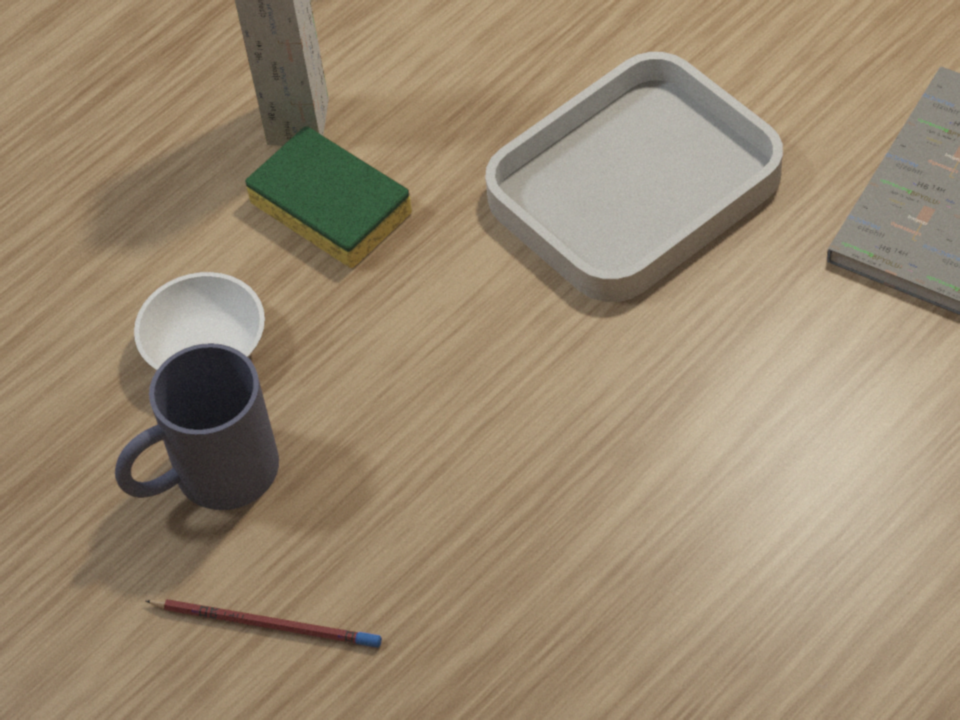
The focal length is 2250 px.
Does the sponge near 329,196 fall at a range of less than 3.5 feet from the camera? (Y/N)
N
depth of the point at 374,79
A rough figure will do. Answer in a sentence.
I'd say 5 feet.
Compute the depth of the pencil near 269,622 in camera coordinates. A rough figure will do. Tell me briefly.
Roughly 4 feet from the viewpoint.
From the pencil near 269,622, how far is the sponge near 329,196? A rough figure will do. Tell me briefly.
Estimated: 1 foot.
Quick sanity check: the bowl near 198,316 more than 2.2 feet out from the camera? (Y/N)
Y
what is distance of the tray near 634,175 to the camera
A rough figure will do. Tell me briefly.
Close to 5 feet.
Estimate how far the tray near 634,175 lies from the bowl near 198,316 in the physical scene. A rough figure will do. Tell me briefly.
Straight line: 1 foot.
